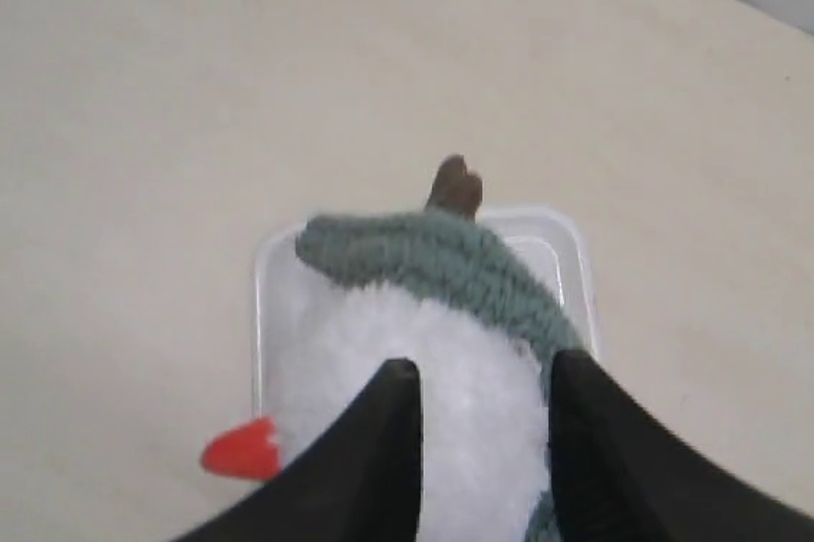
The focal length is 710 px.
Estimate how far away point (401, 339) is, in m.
0.229
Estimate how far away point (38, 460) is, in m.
0.372
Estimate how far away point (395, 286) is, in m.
0.244
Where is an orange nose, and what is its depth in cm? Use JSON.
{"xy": [244, 452], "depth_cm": 23.8}
